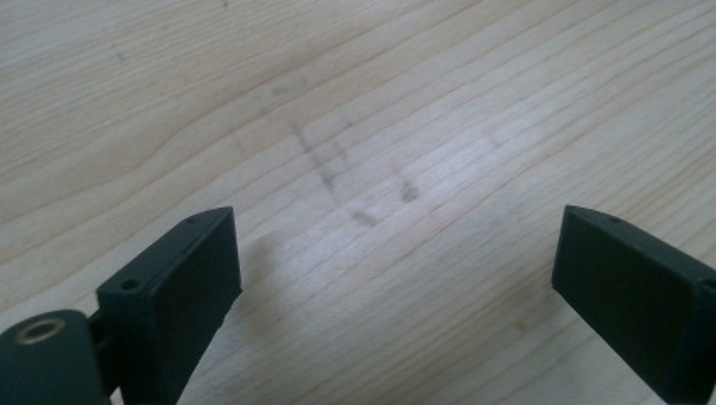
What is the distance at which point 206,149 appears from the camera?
0.401ft

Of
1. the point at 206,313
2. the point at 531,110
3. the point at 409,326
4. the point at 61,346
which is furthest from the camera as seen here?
the point at 531,110

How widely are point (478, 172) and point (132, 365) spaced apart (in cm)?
10.4

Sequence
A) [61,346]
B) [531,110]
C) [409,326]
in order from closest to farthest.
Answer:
[61,346], [409,326], [531,110]

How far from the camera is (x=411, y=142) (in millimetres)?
123

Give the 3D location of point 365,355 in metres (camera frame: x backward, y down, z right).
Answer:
(-0.104, 0.043, 0.002)

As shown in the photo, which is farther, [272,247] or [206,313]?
[272,247]

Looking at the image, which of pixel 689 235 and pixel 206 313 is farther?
pixel 689 235

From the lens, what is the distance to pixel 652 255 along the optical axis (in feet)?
0.218

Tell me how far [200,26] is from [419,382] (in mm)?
144

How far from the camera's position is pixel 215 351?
0.340 ft

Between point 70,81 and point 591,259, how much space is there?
0.564 feet

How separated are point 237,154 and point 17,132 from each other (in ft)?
0.250

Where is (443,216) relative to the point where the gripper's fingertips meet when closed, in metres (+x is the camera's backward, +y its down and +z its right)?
(-0.002, -0.003, 0.017)

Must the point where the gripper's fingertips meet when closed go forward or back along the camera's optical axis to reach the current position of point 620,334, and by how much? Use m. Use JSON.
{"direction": "back", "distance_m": 0.039}

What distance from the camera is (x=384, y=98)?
0.128 meters

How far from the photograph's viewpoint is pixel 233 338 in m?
0.105

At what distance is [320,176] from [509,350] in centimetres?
7.7

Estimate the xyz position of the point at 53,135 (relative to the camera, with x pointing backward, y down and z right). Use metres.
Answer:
(-0.124, -0.023, -0.104)

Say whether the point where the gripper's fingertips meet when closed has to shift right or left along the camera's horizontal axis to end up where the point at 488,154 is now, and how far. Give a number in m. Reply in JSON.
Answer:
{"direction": "right", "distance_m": 0.034}

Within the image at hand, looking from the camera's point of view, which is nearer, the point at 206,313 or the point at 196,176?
the point at 206,313

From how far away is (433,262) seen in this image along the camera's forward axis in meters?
0.111

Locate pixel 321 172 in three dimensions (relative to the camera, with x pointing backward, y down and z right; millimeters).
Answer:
(-120, -10, -12)

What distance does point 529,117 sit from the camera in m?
0.126

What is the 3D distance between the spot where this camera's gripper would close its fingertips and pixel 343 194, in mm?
18

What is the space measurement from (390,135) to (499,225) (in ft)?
0.149

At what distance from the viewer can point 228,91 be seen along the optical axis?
0.129 meters
